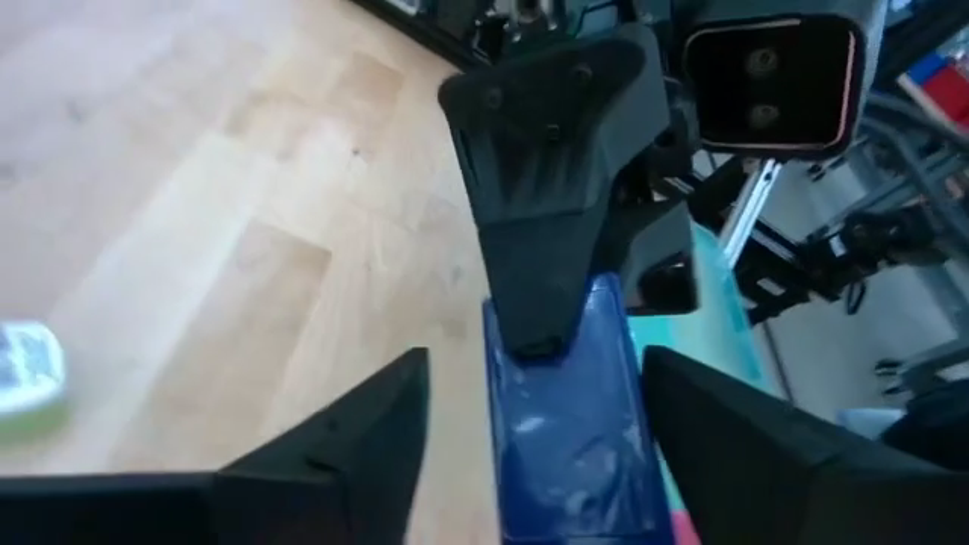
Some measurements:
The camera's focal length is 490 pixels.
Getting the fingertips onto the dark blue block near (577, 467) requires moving 0.3 inches to the right, 0.6 inches down and 0.6 inches back.
